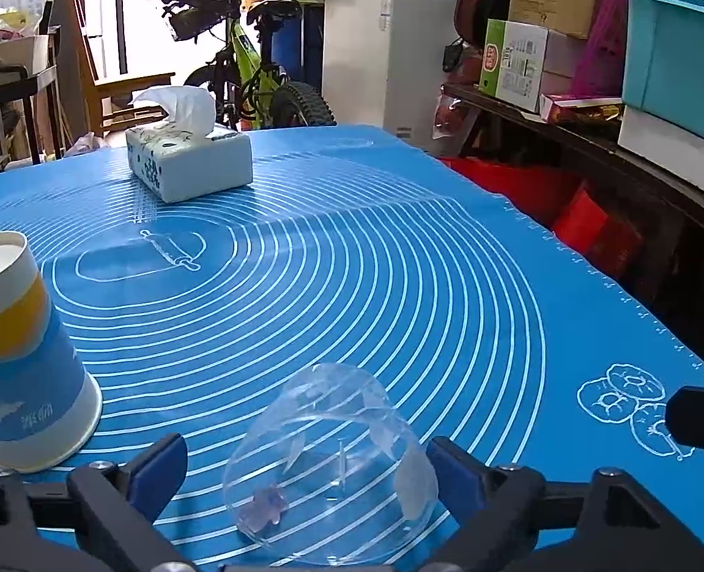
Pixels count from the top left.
Operator: Do you see a tissue box anywhere? True or false?
Robot: true
Operator: Work out how far the spot at (342, 137) is from the camera's viewpoint.
Robot: The spot at (342, 137) sits about 23.6 inches away.
Operator: Which is closer to the camera if you compare the spot at (21, 471) and the blue mat @ (369, 274)?
Robot: The spot at (21, 471) is closer to the camera.
Operator: Tell me how far into the scene the blue-and-yellow cup sits, measured from the camera.
Robot: Looks like 5.1 inches.
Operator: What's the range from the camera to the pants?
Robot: I don't see any pants in this image.
Operator: Which of these is closer to the viewer: the spot at (580, 8) or the spot at (199, 265)?
Robot: The spot at (199, 265) is the nearer one.
